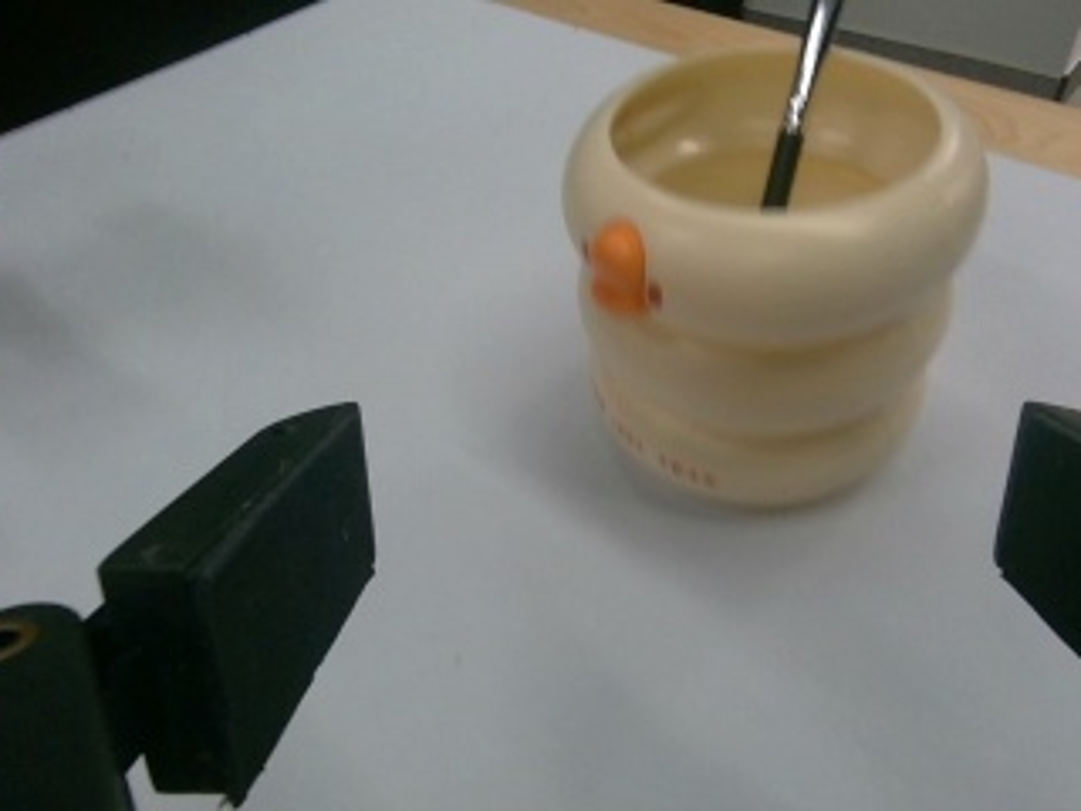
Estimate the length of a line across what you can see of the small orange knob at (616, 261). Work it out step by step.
Real span ≈ 2.0 cm
Edge pixels: (613, 221), (622, 312)
Span in pixels = sqrt((622 - 613)^2 + (312 - 221)^2) = 91 px
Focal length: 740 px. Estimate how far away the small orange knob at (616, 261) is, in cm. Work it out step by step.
Depth = focal length * real span / span in pixels = 740 * 2.0 / 91 = 16.3 cm
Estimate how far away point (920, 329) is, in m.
0.18
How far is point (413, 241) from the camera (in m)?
0.33
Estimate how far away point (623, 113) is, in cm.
19.0
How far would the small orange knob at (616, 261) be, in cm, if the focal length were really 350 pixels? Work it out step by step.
Depth = focal length * real span / span in pixels = 350 * 2.0 / 91 = 7.7 cm
